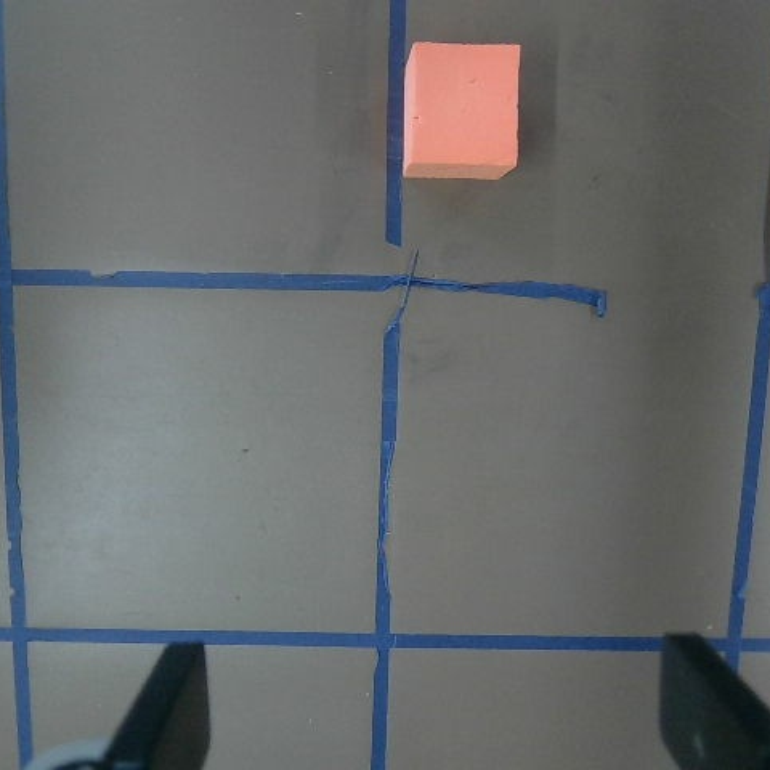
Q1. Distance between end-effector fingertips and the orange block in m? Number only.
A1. 0.321

